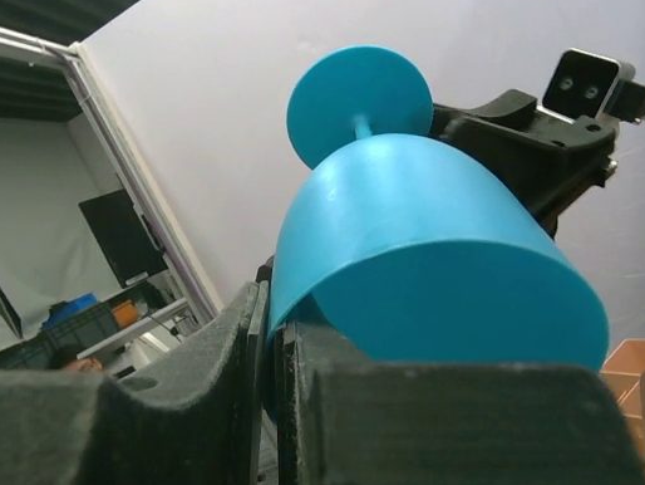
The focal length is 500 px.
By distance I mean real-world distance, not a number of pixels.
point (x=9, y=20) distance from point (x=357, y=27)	2.635 meters.
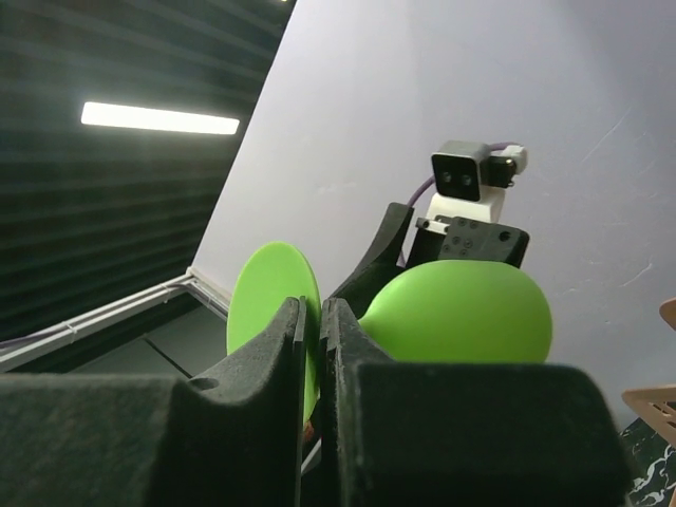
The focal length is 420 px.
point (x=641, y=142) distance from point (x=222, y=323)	3.694 meters.
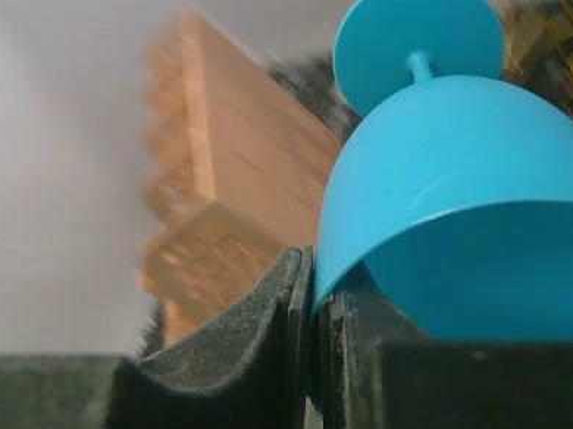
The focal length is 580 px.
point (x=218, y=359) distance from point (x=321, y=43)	0.875 meters.
